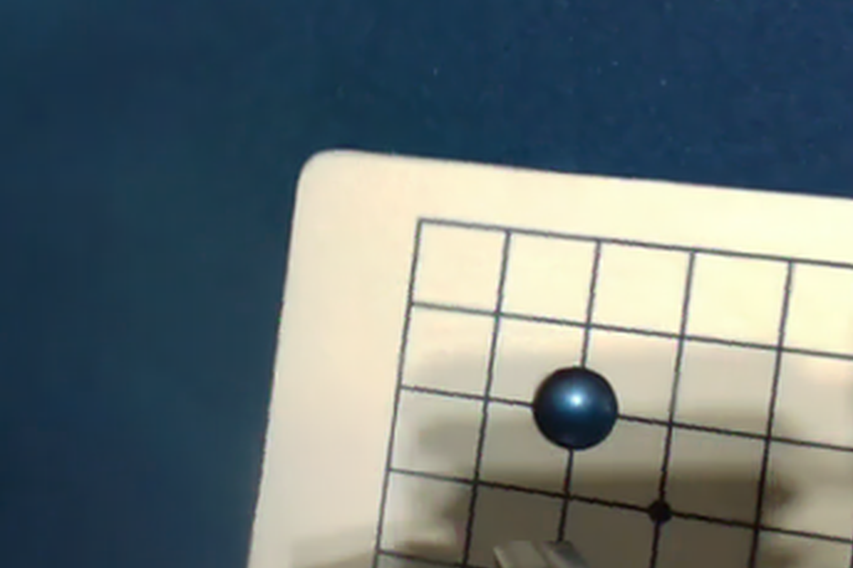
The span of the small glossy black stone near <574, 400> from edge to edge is 0.8 inches.
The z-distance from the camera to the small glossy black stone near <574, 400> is 11.4 inches.
